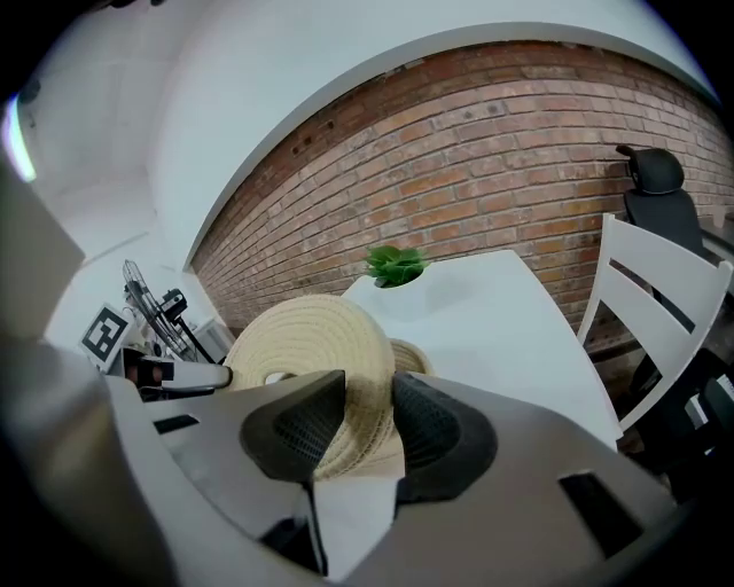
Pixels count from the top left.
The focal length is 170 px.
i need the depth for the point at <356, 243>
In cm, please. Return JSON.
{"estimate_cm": 72}
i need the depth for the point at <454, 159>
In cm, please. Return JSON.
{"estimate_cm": 44}
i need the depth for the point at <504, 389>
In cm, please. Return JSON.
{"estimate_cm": 17}
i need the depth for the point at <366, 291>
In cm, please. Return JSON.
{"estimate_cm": 61}
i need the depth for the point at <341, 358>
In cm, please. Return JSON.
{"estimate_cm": 12}
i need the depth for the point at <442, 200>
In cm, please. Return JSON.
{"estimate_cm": 52}
